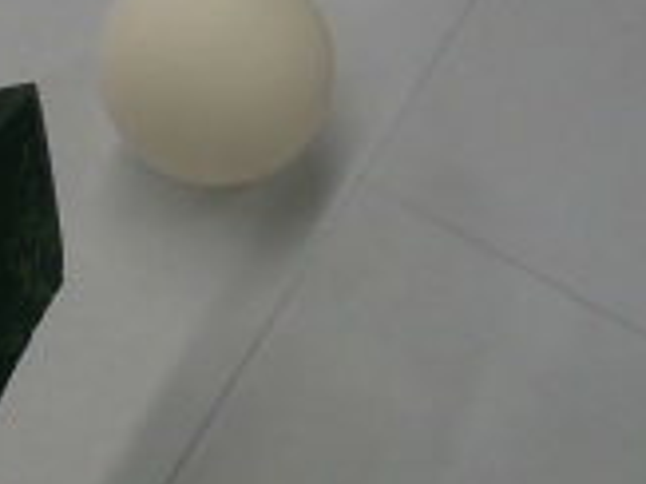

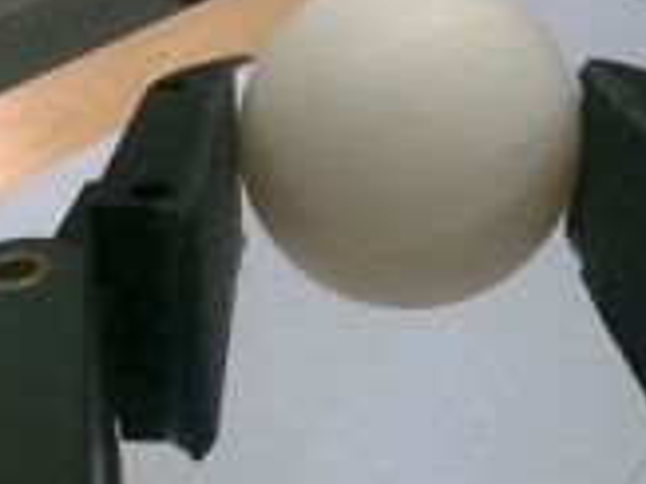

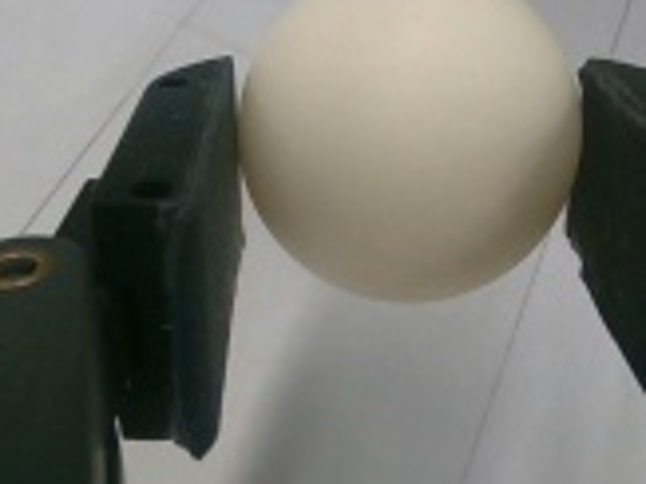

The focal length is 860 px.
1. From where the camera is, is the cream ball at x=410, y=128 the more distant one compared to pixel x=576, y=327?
No.
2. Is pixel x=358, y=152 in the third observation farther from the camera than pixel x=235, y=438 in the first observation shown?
No.
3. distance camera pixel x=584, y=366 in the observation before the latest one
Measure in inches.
13.9 inches.
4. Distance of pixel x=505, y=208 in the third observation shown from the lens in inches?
3.3 inches.
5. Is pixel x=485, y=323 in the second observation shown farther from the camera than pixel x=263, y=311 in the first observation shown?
Yes.
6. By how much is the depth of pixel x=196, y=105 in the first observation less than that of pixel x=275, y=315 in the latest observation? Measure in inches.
1.1 inches.
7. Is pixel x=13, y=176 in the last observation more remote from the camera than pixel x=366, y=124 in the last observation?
Yes.
